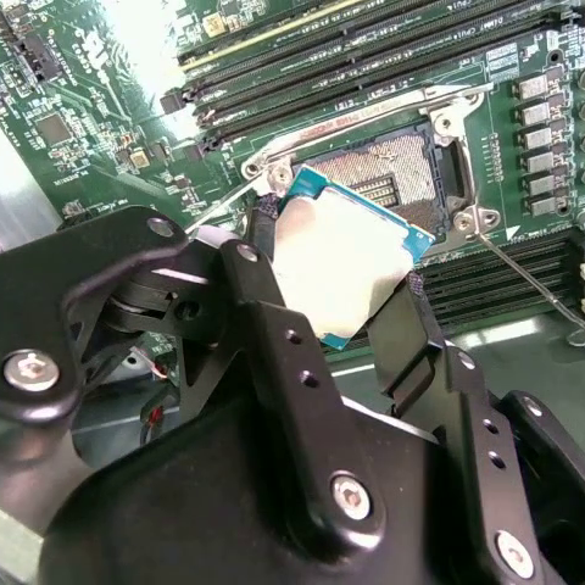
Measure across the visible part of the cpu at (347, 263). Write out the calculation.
True span ≈ 4.5 cm
Edge pixels: (279, 204), (388, 298)
Apparent span = √((388 - 279)² + (298 - 204)²) = 144 px
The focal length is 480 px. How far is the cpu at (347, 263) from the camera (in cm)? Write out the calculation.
Distance = focal length · true span / apparent span = 480 · 4.5 / 144 = 15.0 cm
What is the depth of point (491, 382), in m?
0.232
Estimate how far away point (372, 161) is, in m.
0.204
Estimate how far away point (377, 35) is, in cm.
17.7
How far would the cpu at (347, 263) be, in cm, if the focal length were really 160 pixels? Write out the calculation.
Distance = focal length · true span / apparent span = 160 · 4.5 / 144 = 5.0 cm
